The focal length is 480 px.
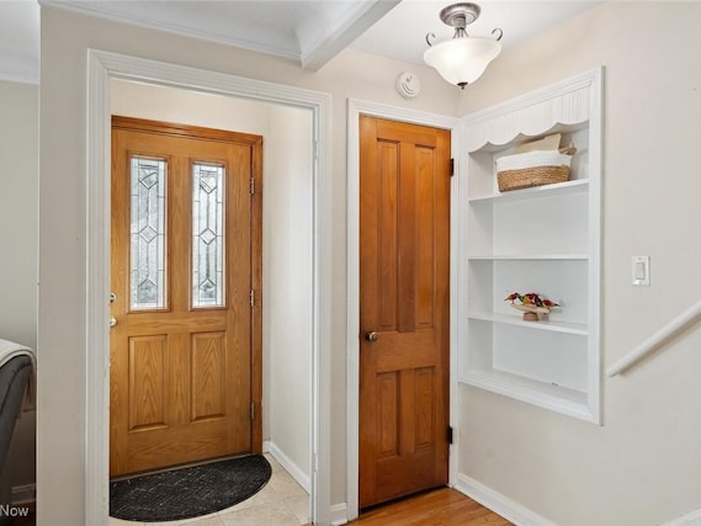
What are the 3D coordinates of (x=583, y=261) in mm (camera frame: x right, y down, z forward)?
(1137, -6, 2343)

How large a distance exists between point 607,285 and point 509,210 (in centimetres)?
81

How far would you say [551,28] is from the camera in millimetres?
2319

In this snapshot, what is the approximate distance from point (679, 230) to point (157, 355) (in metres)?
2.81

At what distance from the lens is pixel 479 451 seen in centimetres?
269

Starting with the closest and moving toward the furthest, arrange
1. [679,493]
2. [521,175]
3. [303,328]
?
[679,493], [521,175], [303,328]

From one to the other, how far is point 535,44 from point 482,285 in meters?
1.30

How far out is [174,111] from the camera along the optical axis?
3.04 metres

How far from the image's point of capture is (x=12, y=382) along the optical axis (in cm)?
206

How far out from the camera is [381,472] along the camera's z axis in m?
2.62

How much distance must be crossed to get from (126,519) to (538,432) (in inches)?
84.3

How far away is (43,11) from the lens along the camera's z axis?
187cm

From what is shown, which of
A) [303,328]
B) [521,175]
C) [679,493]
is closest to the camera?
[679,493]

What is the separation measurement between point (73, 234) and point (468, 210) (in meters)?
1.98

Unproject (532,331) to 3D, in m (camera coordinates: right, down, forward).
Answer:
(0.99, 0.37, 2.61)

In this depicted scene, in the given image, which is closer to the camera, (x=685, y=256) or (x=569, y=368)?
(x=685, y=256)

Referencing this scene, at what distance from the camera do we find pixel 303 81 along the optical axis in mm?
2381

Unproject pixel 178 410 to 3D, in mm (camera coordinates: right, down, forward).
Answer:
(-1096, 940, 3077)

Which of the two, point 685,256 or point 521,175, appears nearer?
point 685,256

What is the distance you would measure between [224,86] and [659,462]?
2394 mm

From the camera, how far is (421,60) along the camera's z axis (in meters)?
2.65

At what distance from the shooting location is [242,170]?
324cm

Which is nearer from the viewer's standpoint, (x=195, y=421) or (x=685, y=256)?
(x=685, y=256)
